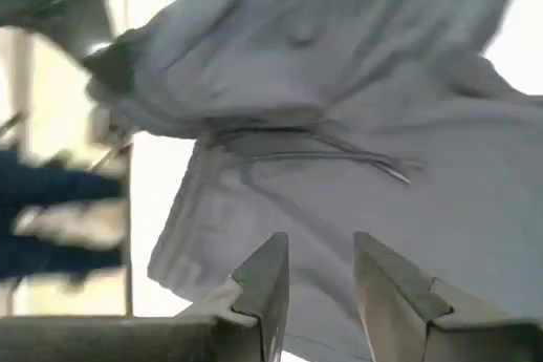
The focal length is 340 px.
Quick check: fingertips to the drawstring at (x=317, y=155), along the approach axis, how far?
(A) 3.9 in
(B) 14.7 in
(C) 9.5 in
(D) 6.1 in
(C)
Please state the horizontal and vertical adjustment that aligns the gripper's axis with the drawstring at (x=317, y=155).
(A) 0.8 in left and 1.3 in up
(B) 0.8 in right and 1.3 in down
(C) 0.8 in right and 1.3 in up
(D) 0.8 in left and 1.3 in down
(B)
